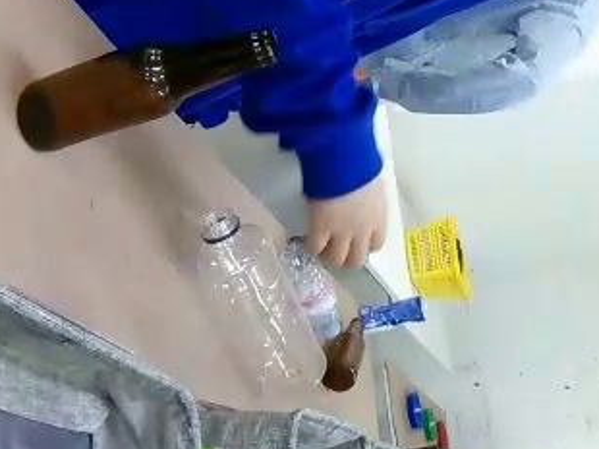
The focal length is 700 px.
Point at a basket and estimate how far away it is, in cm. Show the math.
Position in the image: (431, 248)
Endpoints: (429, 227), (444, 299)
Size in the image = √((444 − 429)² + (299 − 227)²) = 74 px
True size ≈ 26.4 cm
Depth = focal length × true size ÷ size in the image = 700 × 26.4 ÷ 74 = 249.7 cm
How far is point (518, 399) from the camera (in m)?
3.86
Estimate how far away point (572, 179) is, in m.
3.08
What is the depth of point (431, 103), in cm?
123.1
